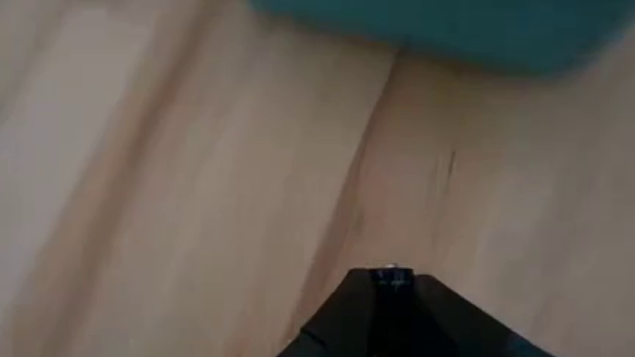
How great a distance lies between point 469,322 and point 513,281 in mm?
79

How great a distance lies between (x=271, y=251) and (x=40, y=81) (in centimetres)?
11.9

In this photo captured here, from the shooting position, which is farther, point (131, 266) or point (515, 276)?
point (131, 266)

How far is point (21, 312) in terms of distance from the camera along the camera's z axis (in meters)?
0.17

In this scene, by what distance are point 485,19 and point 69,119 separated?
15.3cm

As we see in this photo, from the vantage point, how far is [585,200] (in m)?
0.15

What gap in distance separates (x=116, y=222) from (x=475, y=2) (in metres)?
0.14

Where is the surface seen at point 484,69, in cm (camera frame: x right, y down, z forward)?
(6.0, -3.9, 17.0)

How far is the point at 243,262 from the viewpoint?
0.16m

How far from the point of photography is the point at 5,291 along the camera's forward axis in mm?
169

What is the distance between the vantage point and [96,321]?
0.16 m

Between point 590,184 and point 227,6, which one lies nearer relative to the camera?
point 590,184

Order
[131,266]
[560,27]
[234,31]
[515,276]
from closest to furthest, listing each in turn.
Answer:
[560,27] → [515,276] → [131,266] → [234,31]

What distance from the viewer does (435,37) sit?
0.14 m

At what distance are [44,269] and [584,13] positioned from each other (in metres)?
0.18

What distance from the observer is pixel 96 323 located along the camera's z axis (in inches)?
6.30

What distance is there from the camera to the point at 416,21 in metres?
0.14

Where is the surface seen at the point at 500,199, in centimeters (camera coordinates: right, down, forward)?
(6.0, 0.7, 15.3)

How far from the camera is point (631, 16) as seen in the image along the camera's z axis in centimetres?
11.3

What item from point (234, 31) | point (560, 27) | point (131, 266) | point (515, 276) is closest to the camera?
point (560, 27)

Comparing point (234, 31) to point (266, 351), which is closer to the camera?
point (266, 351)

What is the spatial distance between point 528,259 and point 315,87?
95 millimetres

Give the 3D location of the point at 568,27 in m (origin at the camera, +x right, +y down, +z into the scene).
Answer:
(0.063, -0.038, 0.118)
